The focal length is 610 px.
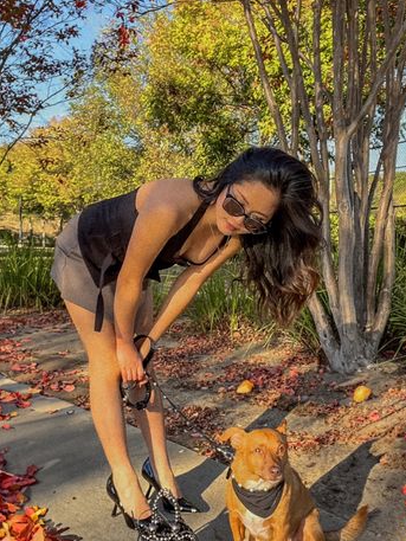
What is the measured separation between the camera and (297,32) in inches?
181

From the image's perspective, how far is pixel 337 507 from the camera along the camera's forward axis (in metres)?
2.77

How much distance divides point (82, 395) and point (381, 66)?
3153 mm

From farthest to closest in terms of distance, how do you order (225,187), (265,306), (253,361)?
(253,361), (265,306), (225,187)

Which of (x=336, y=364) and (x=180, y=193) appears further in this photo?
(x=336, y=364)

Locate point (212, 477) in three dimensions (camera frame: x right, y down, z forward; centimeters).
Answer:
(5, 105, 308)

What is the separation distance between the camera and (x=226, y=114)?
53.7 feet

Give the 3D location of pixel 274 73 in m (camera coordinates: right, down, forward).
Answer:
(1.47, -4.06, 12.55)

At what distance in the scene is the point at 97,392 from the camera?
8.11 ft

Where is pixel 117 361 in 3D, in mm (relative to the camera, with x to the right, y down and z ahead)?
(-340, 364, 2450)

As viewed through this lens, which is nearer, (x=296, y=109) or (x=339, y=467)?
(x=339, y=467)

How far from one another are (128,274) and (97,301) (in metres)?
0.27

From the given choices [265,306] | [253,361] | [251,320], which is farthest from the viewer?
[251,320]

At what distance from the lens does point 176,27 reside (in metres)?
16.8

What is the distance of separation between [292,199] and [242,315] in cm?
403

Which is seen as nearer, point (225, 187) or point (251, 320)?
point (225, 187)

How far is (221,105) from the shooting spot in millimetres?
16246

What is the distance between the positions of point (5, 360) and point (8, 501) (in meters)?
3.09

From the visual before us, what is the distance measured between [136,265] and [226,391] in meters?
2.47

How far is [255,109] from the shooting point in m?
16.2

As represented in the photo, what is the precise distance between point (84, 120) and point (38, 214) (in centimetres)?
1177

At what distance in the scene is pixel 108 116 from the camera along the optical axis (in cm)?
2978

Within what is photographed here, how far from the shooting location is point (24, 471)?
320cm
